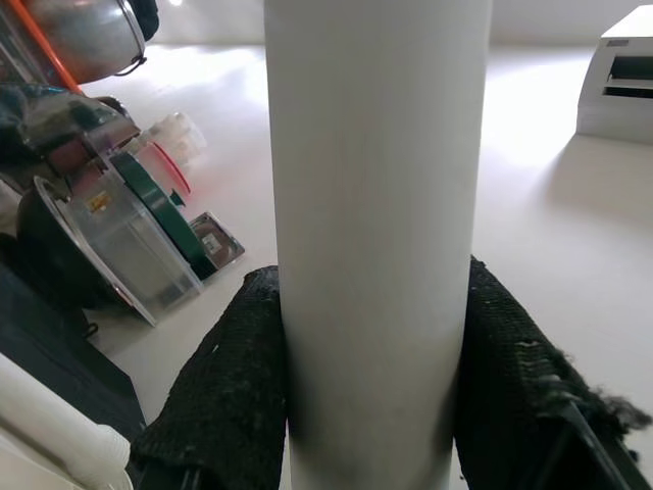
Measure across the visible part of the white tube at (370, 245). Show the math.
Physical size ≈ 3.0 cm
Endpoints: (279, 245), (469, 245)
Size in pixels = 469 − 279 = 190 px
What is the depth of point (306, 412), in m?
0.07
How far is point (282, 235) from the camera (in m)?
0.07
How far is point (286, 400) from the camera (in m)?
0.08
